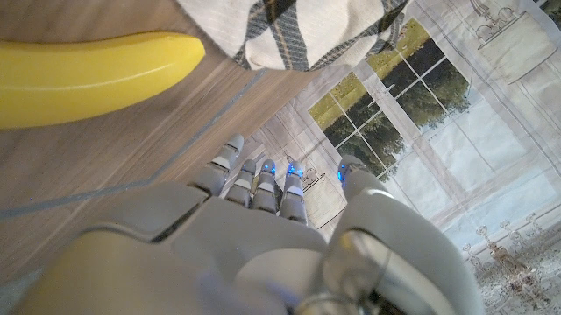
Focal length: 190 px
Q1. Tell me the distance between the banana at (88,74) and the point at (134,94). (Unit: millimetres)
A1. Approximately 23 mm.

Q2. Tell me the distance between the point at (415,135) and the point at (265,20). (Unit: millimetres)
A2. Approximately 483 mm.

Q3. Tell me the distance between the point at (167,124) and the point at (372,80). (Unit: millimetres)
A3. Approximately 498 mm.

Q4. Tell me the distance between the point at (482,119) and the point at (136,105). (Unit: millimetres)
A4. Approximately 690 mm.

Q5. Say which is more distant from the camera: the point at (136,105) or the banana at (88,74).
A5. The point at (136,105).

